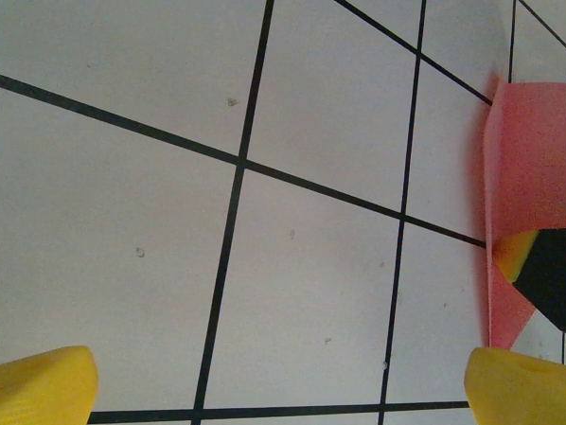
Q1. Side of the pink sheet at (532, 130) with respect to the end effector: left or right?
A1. Right

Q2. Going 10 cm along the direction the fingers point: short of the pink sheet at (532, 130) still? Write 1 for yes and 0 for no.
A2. 1

